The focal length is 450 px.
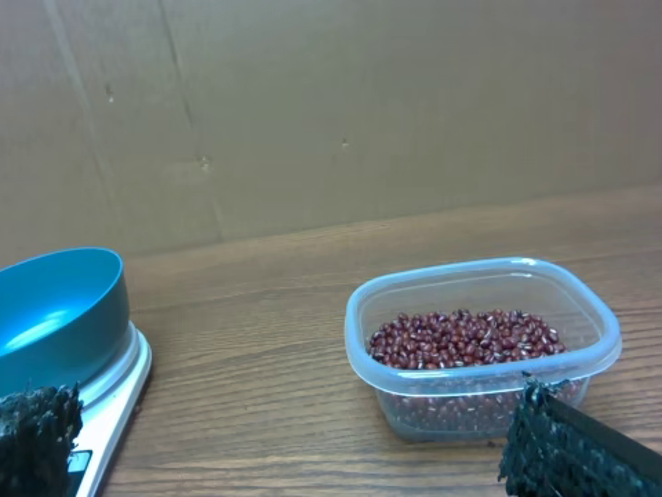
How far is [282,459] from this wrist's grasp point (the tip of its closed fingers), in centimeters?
23.1

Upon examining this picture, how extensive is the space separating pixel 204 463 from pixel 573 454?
0.282m

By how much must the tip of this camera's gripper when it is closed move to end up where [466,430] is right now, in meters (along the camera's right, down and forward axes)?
(0.089, 0.076, 0.184)

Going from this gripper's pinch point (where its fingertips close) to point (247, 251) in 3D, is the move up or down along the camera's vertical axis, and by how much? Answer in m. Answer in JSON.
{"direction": "up", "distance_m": 0.030}

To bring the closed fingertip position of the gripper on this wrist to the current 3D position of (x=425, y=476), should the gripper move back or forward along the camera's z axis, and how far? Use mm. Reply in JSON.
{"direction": "forward", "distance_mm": 181}

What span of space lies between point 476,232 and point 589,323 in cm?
27.4

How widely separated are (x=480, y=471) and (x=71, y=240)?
0.617m

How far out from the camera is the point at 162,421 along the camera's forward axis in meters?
0.342

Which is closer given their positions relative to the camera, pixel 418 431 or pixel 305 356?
pixel 418 431

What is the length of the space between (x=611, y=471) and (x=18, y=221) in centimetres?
75.1

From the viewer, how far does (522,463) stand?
0.314 feet

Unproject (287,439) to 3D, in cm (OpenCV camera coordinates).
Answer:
(-3.1, 13.4, 31.3)

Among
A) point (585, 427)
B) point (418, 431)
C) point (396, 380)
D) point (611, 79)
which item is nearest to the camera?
point (585, 427)

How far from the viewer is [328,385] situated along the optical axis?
355mm

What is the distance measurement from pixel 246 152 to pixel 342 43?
18.1cm

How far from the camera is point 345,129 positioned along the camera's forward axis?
1.891 feet

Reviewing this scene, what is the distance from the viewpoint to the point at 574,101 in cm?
56.6

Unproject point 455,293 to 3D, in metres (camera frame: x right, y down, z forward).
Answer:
(0.094, 0.034, 0.346)

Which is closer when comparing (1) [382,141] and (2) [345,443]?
(2) [345,443]

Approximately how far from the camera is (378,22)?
523mm

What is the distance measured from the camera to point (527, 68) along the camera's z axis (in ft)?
1.797

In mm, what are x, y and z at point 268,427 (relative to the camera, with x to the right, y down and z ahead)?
(-46, 130, 324)

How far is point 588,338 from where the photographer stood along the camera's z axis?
285mm

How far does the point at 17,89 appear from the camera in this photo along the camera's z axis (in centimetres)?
54.4

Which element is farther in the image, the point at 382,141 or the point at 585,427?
the point at 382,141

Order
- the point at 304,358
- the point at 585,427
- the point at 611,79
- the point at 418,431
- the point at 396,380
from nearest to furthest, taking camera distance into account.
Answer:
the point at 585,427 < the point at 396,380 < the point at 418,431 < the point at 304,358 < the point at 611,79

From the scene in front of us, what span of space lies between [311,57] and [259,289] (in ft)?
0.934
